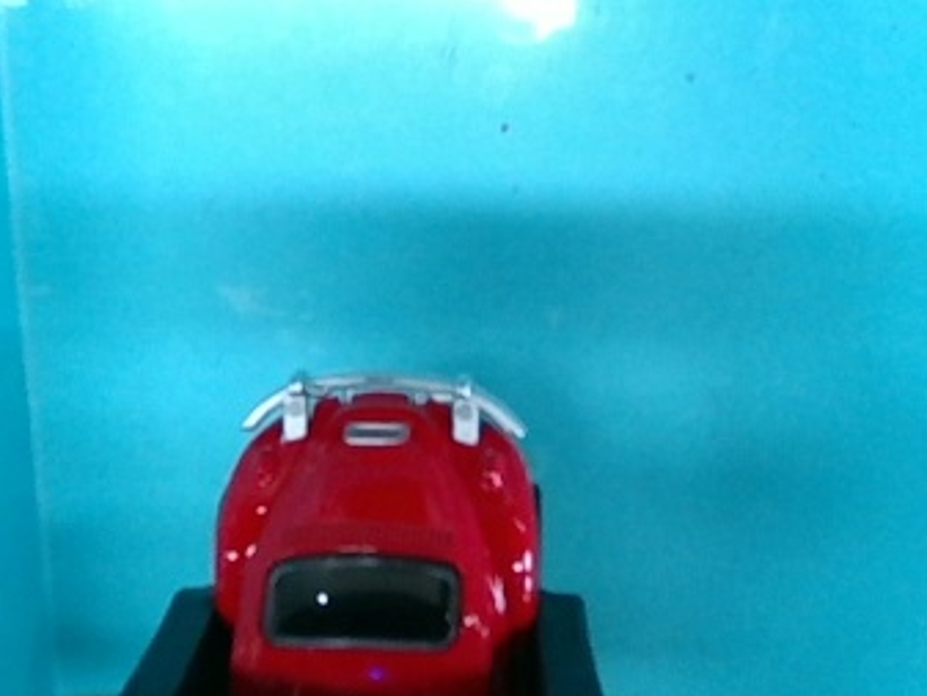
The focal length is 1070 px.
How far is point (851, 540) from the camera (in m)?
0.247
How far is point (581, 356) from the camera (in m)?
0.238
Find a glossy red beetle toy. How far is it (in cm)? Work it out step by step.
Pixel: (375, 625)
Edges: (235, 650), (515, 650)
Size in pixels = 515 − 235 = 280 px
True size ≈ 3.3 cm
Distance from the camera = focal length × true size / size in pixels = 1070 × 3.3 / 280 = 12.6 cm
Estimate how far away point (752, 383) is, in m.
0.241
